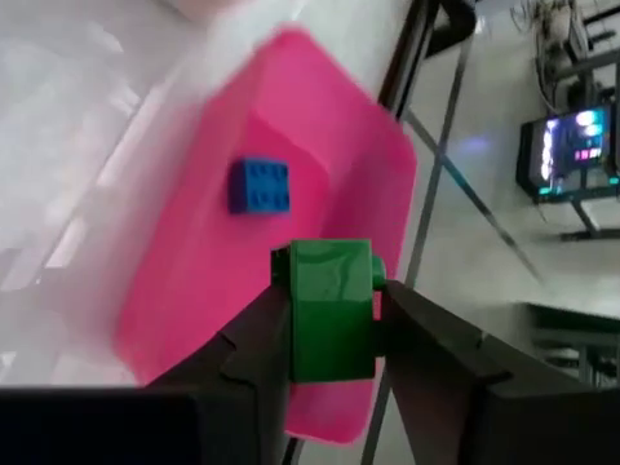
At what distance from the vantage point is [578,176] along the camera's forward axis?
107.16 inches

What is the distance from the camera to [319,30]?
32.6 cm

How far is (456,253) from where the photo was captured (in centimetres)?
215.2

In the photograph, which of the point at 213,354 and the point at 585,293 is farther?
the point at 585,293

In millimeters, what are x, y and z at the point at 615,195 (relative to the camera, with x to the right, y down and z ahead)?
(1833, -221, 2618)

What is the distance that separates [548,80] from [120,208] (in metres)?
3.929

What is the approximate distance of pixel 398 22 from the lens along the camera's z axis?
1.334 feet

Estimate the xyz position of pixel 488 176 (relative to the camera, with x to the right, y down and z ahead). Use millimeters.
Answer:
(1030, -325, 2487)

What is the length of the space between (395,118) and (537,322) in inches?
112.38

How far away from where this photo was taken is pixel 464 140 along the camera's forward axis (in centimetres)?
231.0

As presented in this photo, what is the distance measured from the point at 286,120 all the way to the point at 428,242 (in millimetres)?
1799

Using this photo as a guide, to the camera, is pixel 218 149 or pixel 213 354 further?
pixel 218 149

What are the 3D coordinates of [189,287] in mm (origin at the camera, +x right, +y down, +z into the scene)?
(-67, 30, 230)

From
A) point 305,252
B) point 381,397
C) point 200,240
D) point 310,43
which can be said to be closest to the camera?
point 305,252

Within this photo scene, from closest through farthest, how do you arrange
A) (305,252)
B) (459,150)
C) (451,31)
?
1. (305,252)
2. (451,31)
3. (459,150)

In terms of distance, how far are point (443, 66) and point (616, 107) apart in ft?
4.245

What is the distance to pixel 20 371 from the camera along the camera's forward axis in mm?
172

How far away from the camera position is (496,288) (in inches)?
95.58

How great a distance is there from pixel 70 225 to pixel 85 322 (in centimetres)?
4.6

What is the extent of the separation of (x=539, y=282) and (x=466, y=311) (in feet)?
3.322

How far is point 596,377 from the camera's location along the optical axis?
2.667 meters

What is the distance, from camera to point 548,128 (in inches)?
112.46
